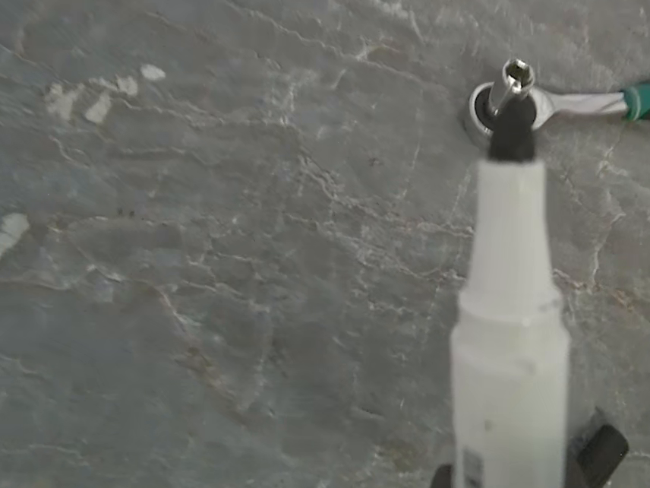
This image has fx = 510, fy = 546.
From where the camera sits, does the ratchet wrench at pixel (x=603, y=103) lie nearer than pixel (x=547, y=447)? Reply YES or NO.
NO
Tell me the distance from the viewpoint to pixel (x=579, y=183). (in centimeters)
The depth is 22.0 cm.
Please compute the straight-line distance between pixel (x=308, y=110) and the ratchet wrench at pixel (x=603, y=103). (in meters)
approx 0.138 m
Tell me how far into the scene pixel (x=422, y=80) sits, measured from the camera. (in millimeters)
Depth: 227 mm.
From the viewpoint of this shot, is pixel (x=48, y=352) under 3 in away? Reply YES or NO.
NO
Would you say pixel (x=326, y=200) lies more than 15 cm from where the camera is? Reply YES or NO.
YES
